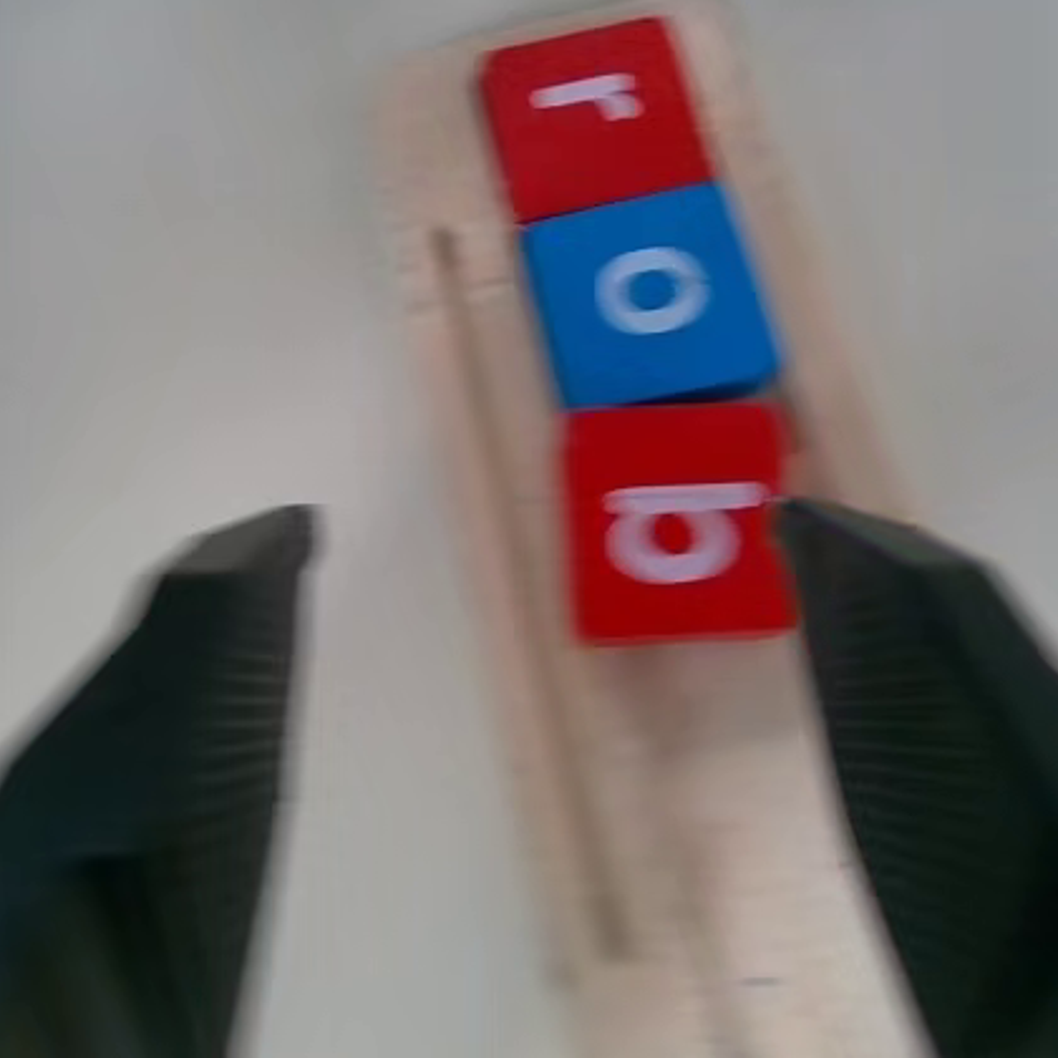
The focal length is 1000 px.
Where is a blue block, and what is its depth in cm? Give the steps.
Position in the image: (651, 308)
Opposite edges: (545, 331), (750, 280)
Apparent span = sqrt((750 - 545)^2 + (331 - 280)^2) = 211 px
Actual span: about 3.1 cm
Distance from the camera = focal length * actual span / apparent span = 1000 * 3.1 / 211 = 14.7 cm
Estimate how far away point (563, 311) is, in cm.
15.0
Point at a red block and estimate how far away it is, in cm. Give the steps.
Position in the image: (590, 112)
Opposite edges: (492, 140), (689, 95)
Apparent span = sqrt((689 - 492)^2 + (140 - 95)^2) = 202 px
Actual span: about 3.3 cm
Distance from the camera = focal length * actual span / apparent span = 1000 * 3.3 / 202 = 16.3 cm
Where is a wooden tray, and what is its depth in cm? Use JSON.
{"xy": [711, 918], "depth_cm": 12.8}
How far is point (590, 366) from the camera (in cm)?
14.6
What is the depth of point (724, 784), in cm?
13.2
